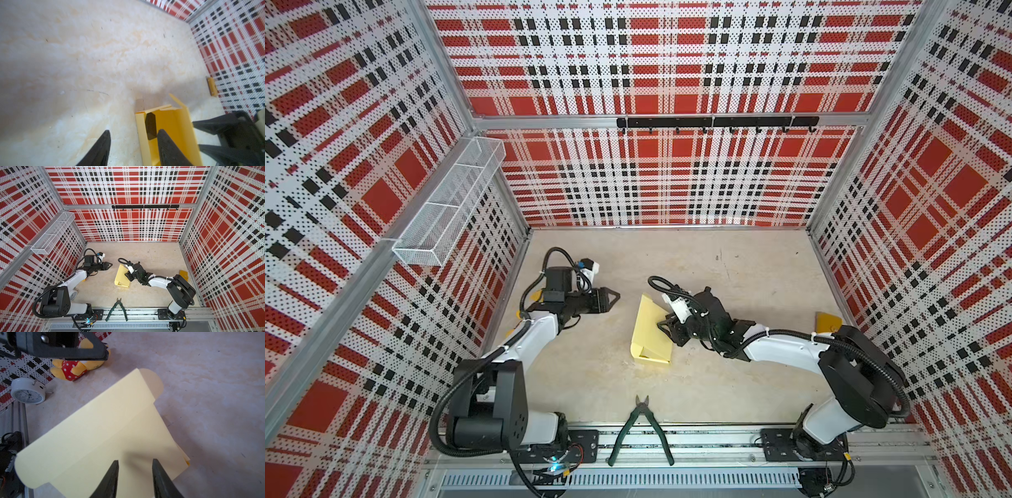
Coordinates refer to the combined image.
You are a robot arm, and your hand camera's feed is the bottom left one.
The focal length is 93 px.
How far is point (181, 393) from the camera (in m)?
0.23
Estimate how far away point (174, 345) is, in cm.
31.2
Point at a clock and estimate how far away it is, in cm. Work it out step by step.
Location: (28, 391)
Edges: (27, 403), (30, 378)
Apparent size = √((30 - 27)² + (403 - 378)²) = 25 px
Actual size ≈ 9.4 cm
Distance = focal length × actual size / apparent size = 93 × 9.4 / 25 = 35.0 cm
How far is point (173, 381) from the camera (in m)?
0.25
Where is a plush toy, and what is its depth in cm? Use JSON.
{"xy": [70, 368], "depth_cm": 31.9}
